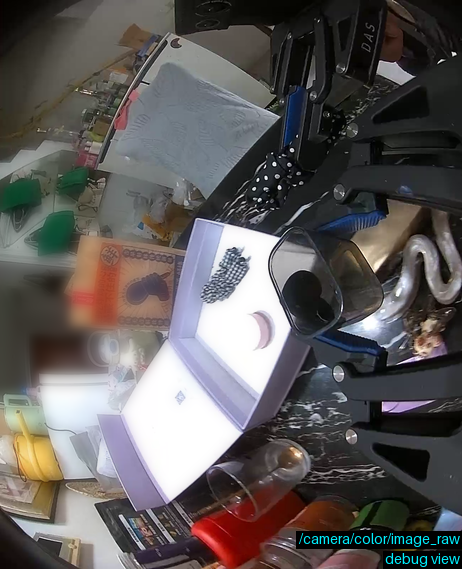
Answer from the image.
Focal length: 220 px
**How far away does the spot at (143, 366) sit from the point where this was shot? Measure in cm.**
51.4

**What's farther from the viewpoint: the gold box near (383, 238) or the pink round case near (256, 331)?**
pink round case

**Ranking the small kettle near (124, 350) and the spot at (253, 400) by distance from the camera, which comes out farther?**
small kettle near (124, 350)

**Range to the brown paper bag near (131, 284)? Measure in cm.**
33.9

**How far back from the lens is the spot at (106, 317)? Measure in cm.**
30.5

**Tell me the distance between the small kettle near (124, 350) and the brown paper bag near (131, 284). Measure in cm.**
22.5

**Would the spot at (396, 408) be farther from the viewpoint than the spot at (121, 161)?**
no

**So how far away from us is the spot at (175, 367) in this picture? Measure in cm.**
32.8

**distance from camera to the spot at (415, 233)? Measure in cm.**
13.3

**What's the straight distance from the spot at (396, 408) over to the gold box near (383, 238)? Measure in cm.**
15.3

